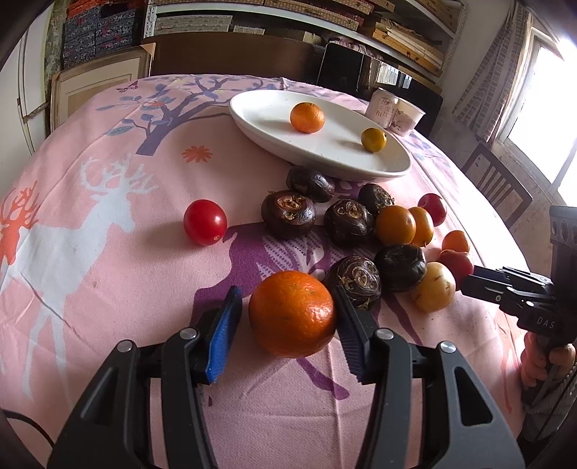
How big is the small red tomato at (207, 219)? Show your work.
Physical size ≈ 2.7 cm
Edges: (189, 237), (220, 207)
Size in pixels = √((220 − 189)² + (237 − 207)²) = 43 px
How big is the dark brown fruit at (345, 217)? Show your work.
Physical size ≈ 3.8 cm
Edges: (338, 201), (359, 244)
Size in pixels = √((359 − 338)² + (244 − 201)²) = 48 px
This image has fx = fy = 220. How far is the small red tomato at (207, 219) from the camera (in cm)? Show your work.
Distance from the camera = focal length × physical size / size in pixels = 220 × 2.7 / 43 = 13.8 cm
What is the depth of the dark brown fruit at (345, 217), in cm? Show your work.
Distance from the camera = focal length × physical size / size in pixels = 220 × 3.8 / 48 = 17.4 cm
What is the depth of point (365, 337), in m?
0.075
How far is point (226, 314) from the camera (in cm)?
9.2
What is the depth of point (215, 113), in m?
0.276
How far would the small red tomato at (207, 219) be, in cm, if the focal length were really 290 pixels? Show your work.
Distance from the camera = focal length × physical size / size in pixels = 290 × 2.7 / 43 = 18.2 cm
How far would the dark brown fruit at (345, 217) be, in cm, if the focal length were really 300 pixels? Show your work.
Distance from the camera = focal length × physical size / size in pixels = 300 × 3.8 / 48 = 23.8 cm
